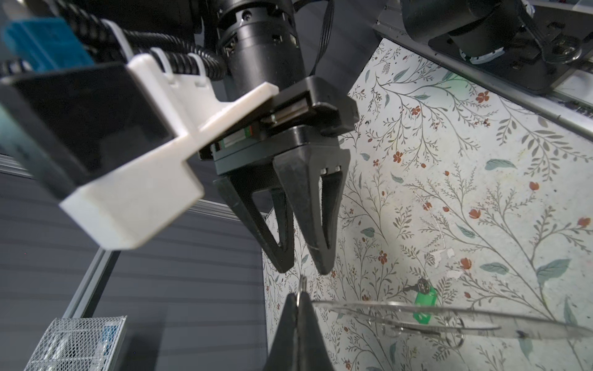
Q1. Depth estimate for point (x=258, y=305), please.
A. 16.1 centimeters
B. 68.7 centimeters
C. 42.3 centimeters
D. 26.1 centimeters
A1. B

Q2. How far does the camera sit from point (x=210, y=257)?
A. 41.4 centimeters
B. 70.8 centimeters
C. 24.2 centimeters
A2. B

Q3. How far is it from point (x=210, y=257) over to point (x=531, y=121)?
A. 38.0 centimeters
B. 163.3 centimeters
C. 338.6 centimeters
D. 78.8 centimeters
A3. D

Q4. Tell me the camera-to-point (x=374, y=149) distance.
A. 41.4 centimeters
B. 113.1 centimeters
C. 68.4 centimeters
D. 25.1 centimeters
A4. A

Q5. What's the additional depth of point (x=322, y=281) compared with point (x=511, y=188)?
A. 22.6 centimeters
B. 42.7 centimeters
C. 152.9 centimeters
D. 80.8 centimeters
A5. A

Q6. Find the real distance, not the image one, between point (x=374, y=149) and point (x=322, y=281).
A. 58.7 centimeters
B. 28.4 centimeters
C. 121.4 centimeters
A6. B

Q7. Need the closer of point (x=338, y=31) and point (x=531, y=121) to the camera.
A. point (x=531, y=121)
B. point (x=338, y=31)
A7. A

